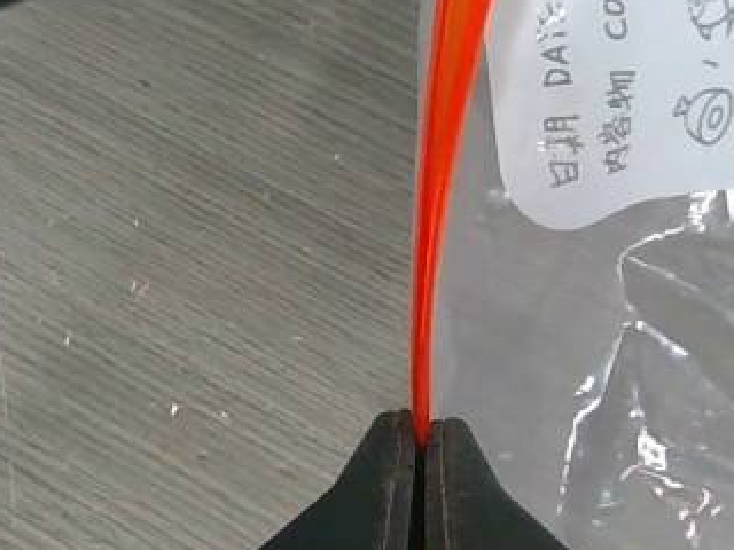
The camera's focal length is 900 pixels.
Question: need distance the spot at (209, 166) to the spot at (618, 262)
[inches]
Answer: 4.3

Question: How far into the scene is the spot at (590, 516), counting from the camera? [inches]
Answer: 8.5

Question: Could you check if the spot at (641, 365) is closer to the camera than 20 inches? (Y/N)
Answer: Y

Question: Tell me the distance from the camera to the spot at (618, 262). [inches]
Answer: 8.8

